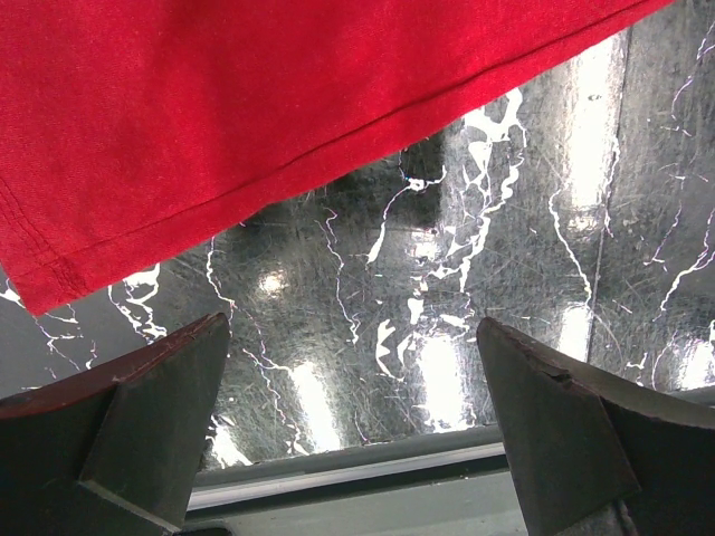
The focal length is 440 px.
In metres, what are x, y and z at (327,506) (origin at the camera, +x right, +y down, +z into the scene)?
(-0.020, 0.149, 0.274)

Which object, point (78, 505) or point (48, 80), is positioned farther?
point (48, 80)

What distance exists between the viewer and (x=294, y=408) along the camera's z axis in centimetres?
23.1

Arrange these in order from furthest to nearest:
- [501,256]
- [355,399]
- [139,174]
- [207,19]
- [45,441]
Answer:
[355,399] > [501,256] > [139,174] > [207,19] > [45,441]

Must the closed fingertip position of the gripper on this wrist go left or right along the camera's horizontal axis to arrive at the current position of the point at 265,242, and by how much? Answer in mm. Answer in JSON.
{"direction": "left", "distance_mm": 37}

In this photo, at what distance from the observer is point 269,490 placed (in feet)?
0.885

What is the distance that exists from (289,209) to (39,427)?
0.125 metres

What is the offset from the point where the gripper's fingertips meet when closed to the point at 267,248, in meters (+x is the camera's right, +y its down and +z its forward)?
(-0.037, -0.029, 0.035)

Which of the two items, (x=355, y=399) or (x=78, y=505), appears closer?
(x=78, y=505)

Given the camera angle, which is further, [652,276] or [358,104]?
[652,276]

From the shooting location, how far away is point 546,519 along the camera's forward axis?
9.8 centimetres

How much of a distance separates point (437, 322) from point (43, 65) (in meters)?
0.181

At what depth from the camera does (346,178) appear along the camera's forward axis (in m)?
0.171

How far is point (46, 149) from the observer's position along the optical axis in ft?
0.505

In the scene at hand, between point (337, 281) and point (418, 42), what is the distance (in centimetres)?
10.0

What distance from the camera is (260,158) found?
0.157 m

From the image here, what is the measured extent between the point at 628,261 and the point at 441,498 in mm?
183

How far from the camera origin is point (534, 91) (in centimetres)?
15.9

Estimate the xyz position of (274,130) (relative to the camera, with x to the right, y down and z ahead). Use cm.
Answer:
(-3.0, -5.0, 15.3)

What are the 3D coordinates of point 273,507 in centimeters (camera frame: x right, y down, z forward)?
(-5.4, 14.9, 27.3)

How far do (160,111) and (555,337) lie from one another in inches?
7.92

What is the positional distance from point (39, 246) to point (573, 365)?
19.1 centimetres

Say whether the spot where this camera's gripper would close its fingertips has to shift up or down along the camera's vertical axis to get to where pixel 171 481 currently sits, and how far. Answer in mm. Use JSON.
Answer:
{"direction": "down", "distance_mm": 32}

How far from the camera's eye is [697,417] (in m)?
0.069

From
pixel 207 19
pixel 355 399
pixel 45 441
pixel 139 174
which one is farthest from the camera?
pixel 355 399

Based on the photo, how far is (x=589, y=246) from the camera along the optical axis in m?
0.193

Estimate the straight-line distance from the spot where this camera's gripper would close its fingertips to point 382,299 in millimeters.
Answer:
53
